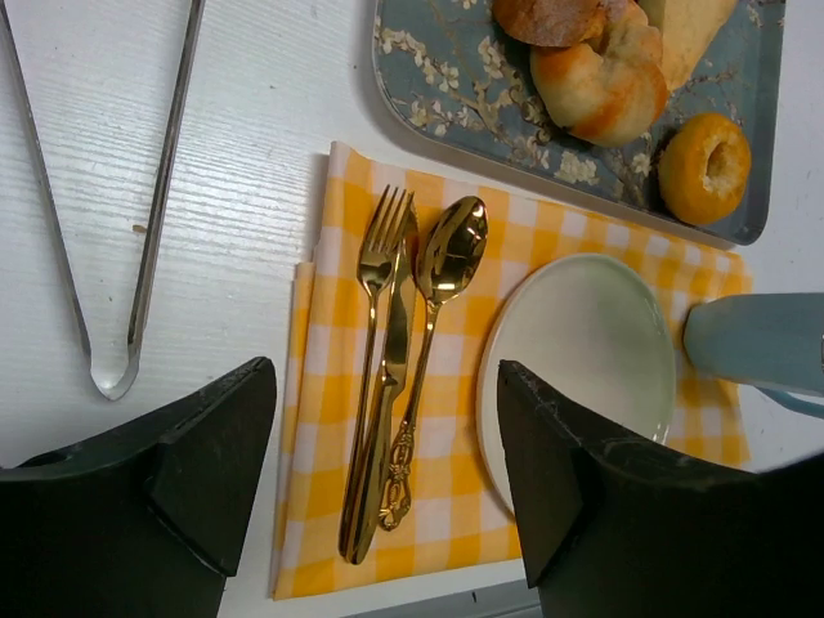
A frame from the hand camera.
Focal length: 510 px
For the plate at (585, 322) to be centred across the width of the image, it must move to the left.
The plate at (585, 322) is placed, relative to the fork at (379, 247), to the right in this shot.
